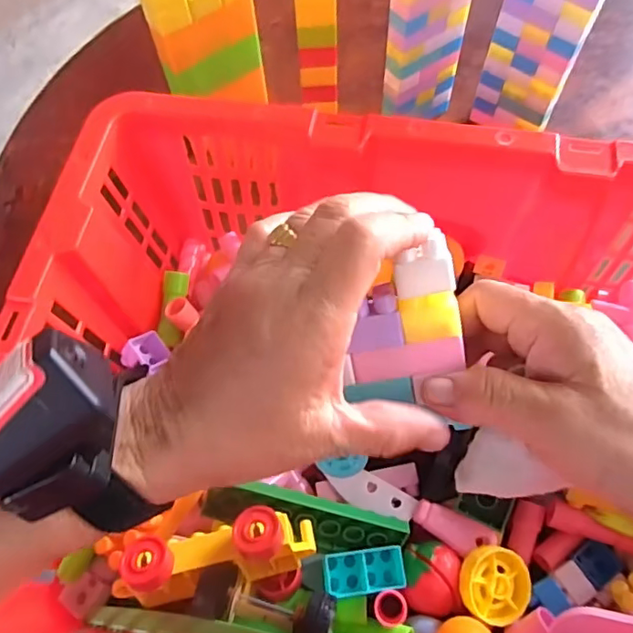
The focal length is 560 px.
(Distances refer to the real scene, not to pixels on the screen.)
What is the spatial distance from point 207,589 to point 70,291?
7.51 inches

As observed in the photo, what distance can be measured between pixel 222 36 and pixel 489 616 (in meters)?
0.483

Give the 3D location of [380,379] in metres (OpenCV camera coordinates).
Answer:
(0.028, 0.028, 0.243)

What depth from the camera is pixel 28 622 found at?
0.316 m

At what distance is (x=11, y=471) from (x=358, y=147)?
26.4 cm

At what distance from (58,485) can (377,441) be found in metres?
0.112

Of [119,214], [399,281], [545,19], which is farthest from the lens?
[545,19]

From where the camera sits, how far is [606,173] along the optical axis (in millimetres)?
332

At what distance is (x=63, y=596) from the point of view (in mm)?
355

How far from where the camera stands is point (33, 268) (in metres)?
0.314

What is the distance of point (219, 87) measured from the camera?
51.7 cm

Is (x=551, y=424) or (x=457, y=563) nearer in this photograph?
(x=551, y=424)

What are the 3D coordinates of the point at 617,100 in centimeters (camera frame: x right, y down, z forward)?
(30.2, -21.7, 56.1)

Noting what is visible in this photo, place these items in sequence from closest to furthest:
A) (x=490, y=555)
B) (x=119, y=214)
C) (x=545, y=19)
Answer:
(x=490, y=555), (x=119, y=214), (x=545, y=19)

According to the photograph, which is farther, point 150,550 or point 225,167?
point 225,167

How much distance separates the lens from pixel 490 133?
0.344m

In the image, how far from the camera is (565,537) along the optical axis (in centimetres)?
37.0

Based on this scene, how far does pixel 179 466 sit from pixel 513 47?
0.452 meters

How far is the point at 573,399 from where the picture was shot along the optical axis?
20.4 centimetres

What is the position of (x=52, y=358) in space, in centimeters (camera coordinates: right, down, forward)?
(-8.1, 1.3, 17.1)

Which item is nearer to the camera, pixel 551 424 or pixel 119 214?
pixel 551 424

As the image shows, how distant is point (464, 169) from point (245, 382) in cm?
23.6

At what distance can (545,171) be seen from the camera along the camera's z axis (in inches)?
13.50
